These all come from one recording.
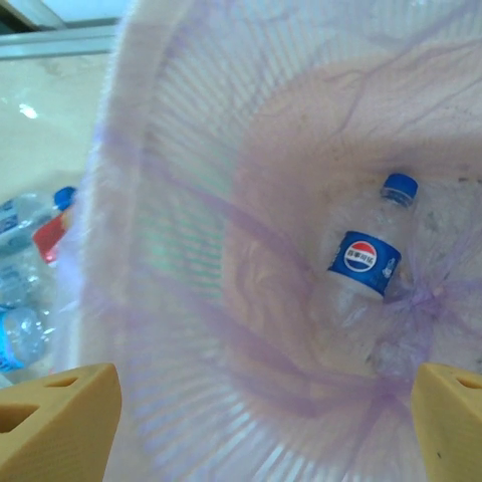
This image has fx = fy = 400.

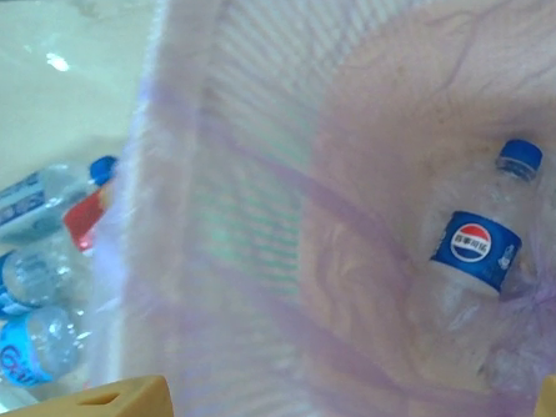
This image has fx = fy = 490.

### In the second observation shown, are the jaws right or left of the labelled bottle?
left

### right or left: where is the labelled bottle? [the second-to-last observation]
right

